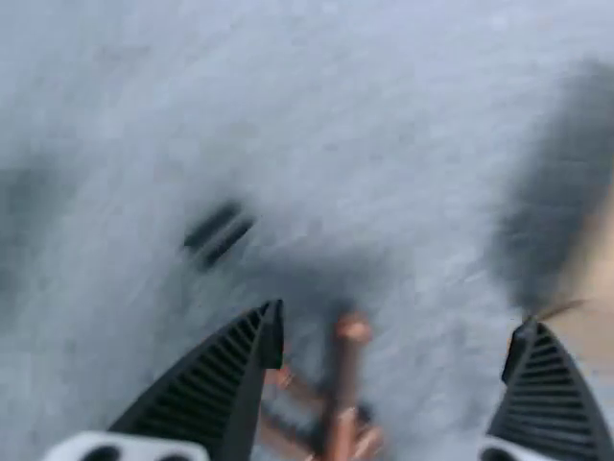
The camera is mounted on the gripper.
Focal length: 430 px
I wonder if the sleeve at (219, 230) is further away from the camera than the bolt at (341, 384). yes
Let me know the depth of pixel (104, 33). Give it in millimetres. Roughly is fine. Answer in a sentence. Pixel (104, 33) appears at a camera distance of 308 mm.
Which one is closer to the lens, pixel (533, 139) or pixel (197, 396), in this image? Answer in a sentence. Weighing pixel (533, 139) against pixel (197, 396) for camera distance, the nearer is pixel (197, 396).
Identify whichever of pixel (375, 254) and pixel (303, 42) lies farther from the camera. Answer in a sentence. Between pixel (375, 254) and pixel (303, 42), the one lying at greater depth is pixel (303, 42).
closest to cam between pixel (301, 303) and pixel (312, 160)? Answer in a sentence. Comparing pixel (301, 303) and pixel (312, 160), the smaller distance from the camera belongs to pixel (301, 303).
So how far is the sleeve at (219, 230) from the bolt at (341, 384) (millimetres)? Roughly is fine. Answer in a sentence. The distance of the sleeve at (219, 230) from the bolt at (341, 384) is about 99 mm.
What's the as-the-crow-flies distance from pixel (301, 303) to pixel (104, 33) (millimetres)? Roughly is fine. Tell me briefly. Straight-line distance, pixel (301, 303) to pixel (104, 33): 249 mm.
How long would a straight line from pixel (375, 254) to pixel (312, 160) be (millimetres)? Roughly is fine. Answer in a sentence. Taking depth into account, pixel (375, 254) and pixel (312, 160) are 65 mm apart.
